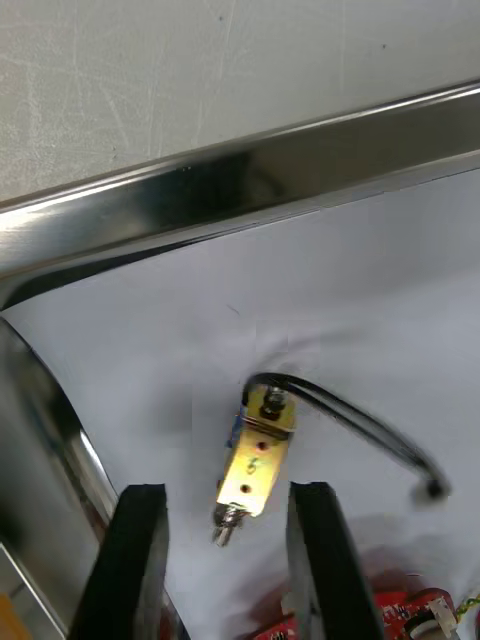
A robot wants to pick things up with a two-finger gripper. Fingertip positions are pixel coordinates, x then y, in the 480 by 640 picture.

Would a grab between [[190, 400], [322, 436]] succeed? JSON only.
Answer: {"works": true}

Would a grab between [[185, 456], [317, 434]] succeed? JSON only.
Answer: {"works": true}

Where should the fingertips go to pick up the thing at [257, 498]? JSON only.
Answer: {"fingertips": [[183, 452], [294, 475]]}

